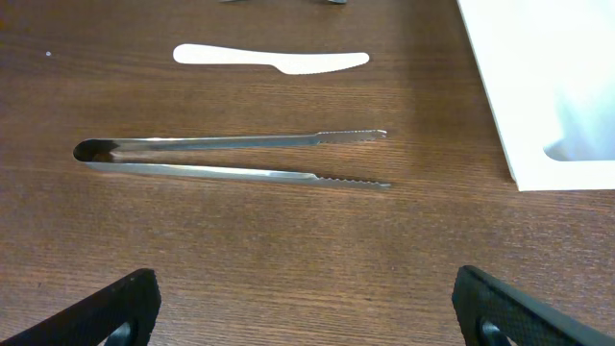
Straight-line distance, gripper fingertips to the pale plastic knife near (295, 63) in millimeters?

Something like 214 mm.

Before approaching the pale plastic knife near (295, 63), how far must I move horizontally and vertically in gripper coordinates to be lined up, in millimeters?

You'd move 11 mm to the left and 39 mm up.

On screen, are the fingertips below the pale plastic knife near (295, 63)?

Yes.

